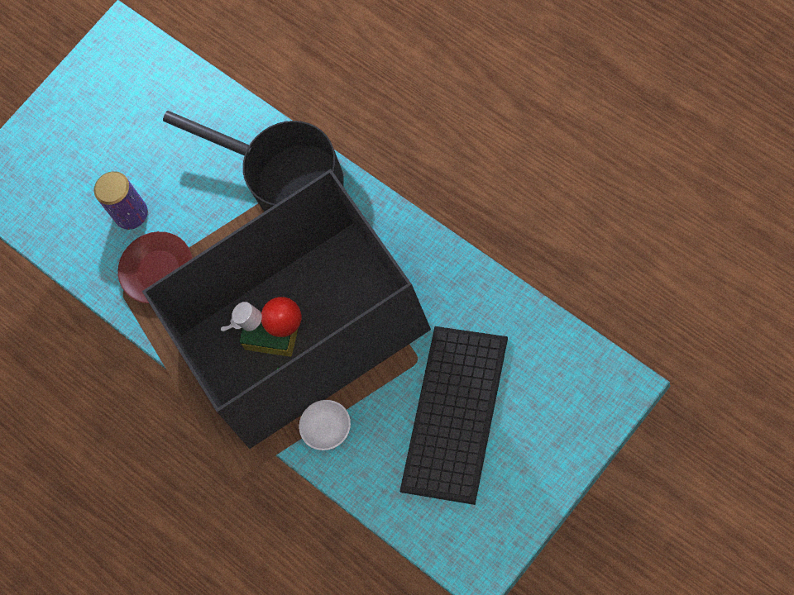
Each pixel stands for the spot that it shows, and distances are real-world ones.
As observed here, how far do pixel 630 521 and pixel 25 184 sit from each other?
1403mm

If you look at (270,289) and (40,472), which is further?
(40,472)

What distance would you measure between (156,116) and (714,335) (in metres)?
1.28

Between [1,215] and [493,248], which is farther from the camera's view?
[493,248]

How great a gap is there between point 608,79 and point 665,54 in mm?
142

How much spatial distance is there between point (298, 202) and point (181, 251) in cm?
31.4

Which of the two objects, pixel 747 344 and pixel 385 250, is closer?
pixel 385 250

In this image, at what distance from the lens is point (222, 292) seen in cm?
302.7

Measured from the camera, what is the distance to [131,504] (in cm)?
373.2

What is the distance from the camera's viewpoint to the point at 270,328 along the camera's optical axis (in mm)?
2945

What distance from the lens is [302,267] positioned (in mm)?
3081

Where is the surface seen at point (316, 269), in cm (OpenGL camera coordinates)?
(-14.5, 5.0, -307.4)

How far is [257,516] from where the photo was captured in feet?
12.06

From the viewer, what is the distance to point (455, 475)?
9.452ft

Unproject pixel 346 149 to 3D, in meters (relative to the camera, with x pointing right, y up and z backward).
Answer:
(-0.116, 0.344, -3.958)

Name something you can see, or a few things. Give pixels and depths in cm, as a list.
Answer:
- can (121, 200): 306.0 cm
- cylinder (246, 316): 292.9 cm

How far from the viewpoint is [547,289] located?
3.75m

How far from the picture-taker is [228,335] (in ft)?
10.03
